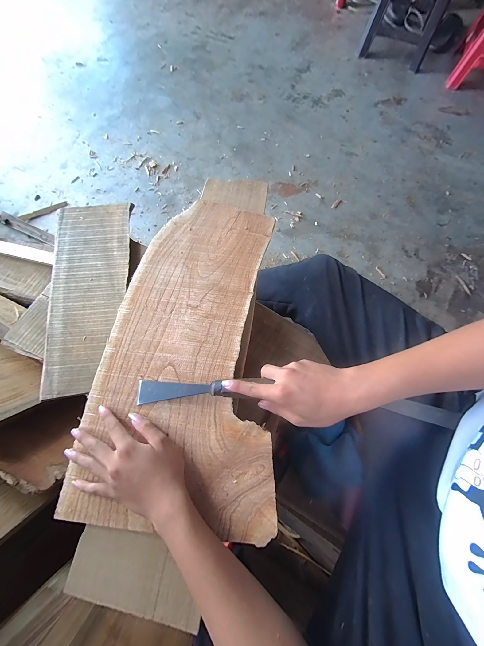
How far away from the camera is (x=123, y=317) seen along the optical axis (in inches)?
16.56

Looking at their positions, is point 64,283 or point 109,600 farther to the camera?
point 64,283

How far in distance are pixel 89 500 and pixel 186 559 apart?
0.537 ft

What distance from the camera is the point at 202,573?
264 millimetres

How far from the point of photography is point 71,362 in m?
0.52

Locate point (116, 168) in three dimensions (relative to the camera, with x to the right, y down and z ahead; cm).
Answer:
(-60.7, -75.0, 118.5)

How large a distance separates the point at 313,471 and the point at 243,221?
1.574 ft

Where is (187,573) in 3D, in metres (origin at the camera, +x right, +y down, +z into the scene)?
(-0.059, 0.272, 0.266)

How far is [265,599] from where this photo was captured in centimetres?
28.0

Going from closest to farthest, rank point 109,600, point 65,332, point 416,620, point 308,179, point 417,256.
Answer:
point 416,620, point 109,600, point 65,332, point 417,256, point 308,179

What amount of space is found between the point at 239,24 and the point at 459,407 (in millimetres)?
2335

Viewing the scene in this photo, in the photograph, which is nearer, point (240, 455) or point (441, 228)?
point (240, 455)

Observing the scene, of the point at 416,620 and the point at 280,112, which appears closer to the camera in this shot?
the point at 416,620

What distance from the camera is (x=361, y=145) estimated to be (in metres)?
1.17

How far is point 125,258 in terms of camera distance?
601 mm

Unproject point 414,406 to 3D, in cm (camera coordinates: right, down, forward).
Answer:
(25.7, 12.5, 36.4)

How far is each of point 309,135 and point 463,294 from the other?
0.99m

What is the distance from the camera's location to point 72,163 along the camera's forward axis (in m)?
1.23

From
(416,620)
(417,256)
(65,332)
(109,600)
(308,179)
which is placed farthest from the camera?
(308,179)

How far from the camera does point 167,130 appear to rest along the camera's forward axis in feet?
4.10

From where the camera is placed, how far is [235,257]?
0.45 meters

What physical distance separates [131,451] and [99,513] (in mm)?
107

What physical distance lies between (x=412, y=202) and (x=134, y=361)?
1275 millimetres
